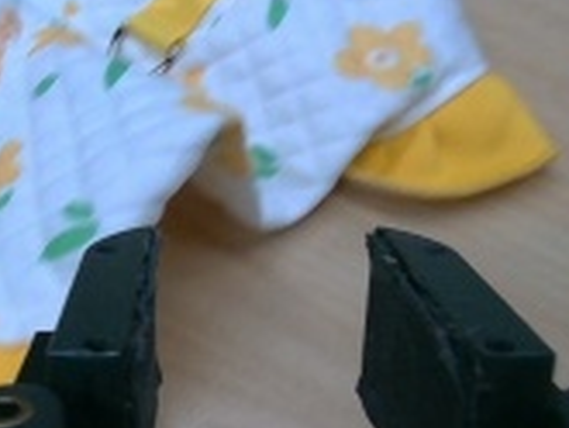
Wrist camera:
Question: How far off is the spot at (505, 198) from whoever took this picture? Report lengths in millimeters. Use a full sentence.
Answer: In this image, the depth of the spot at (505, 198) is roughly 221 mm.

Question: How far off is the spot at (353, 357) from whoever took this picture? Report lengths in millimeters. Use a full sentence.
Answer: In this image, the depth of the spot at (353, 357) is roughly 186 mm.

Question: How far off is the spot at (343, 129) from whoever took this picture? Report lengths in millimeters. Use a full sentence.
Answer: In this image, the depth of the spot at (343, 129) is roughly 214 mm.

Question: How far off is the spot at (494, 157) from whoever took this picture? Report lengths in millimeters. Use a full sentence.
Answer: In this image, the depth of the spot at (494, 157) is roughly 219 mm.

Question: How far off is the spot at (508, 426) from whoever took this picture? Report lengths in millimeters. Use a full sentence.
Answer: In this image, the depth of the spot at (508, 426) is roughly 70 mm.

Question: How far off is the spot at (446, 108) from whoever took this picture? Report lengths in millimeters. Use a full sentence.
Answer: In this image, the depth of the spot at (446, 108) is roughly 224 mm.

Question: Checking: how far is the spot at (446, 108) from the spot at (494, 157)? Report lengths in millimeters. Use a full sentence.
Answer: Measured in 3D, the distance from the spot at (446, 108) to the spot at (494, 157) is 19 mm.

